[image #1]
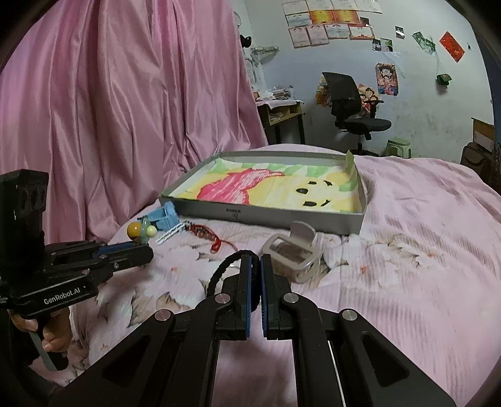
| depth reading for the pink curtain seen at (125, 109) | 17.0 inches |
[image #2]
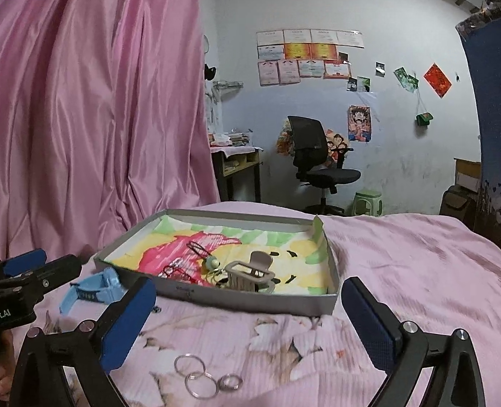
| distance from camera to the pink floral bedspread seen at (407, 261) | 12.8 inches |
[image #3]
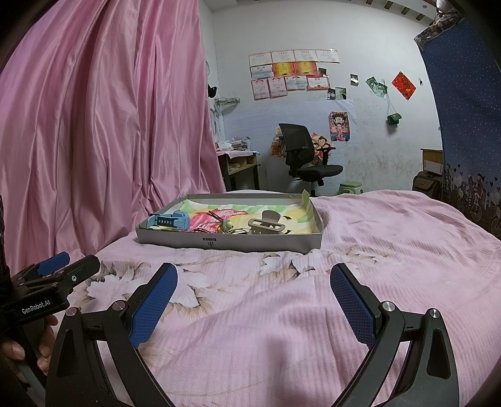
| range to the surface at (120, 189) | 20.3 inches |
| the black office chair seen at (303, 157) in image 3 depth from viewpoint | 73.8 inches |
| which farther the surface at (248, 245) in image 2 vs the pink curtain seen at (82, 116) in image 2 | the pink curtain seen at (82, 116) in image 2 |
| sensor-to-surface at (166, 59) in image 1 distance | 26.7 inches |
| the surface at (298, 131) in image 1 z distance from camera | 79.7 inches |
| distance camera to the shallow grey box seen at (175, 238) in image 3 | 12.4 inches |
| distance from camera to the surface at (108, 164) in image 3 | 17.8 inches |
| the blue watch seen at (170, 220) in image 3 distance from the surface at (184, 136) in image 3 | 38.7 inches |
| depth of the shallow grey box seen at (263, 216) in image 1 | 10.3 inches |
